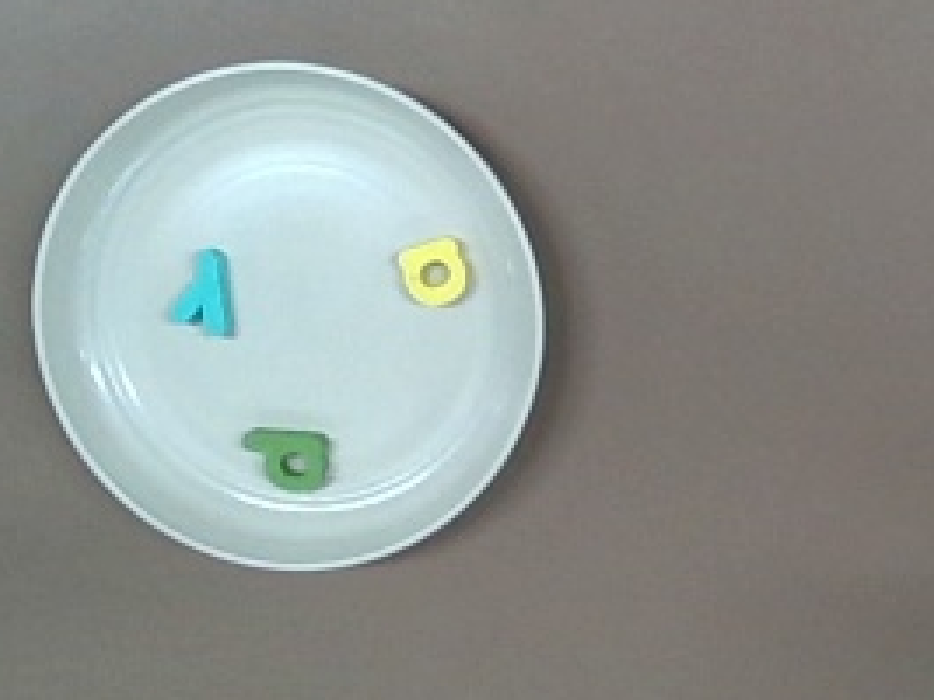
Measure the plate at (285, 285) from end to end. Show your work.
Actual span ≈ 19.7 cm
Edges: (33, 316), (540, 316)
Span in the image = 540 - 33 = 507 px
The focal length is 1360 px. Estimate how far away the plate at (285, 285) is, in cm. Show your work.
Distance = focal length * actual span / span in the image = 1360 * 19.7 / 507 = 52.8 cm
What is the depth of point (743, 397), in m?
0.544
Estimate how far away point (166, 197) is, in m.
0.531
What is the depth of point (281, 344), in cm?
54.2
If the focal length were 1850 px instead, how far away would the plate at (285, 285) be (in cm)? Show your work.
Distance = focal length * actual span / span in the image = 1850 * 19.7 / 507 = 71.9 cm
